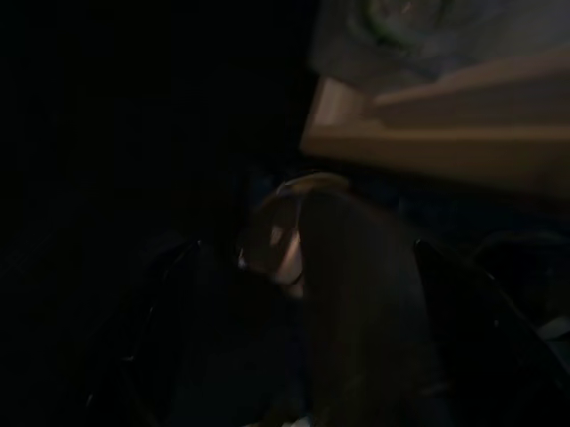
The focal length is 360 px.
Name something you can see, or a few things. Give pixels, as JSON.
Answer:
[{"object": "brownish rounded container", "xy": [278, 237]}]

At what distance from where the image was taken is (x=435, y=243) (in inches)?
4.02

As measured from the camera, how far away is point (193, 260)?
3.99 inches

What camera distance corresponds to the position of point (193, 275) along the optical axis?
101 millimetres

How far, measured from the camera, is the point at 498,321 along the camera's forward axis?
7.2 cm

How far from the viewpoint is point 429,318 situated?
98 millimetres

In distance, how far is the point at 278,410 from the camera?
823 millimetres

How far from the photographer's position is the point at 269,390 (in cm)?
80.7
